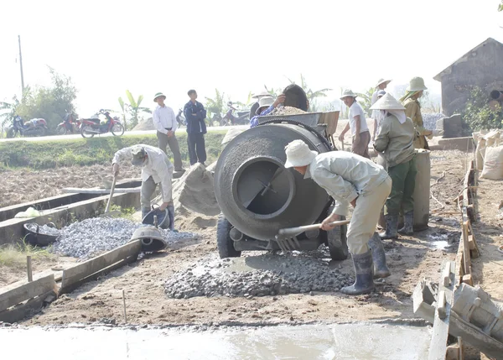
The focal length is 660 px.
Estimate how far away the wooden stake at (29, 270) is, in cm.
634.8
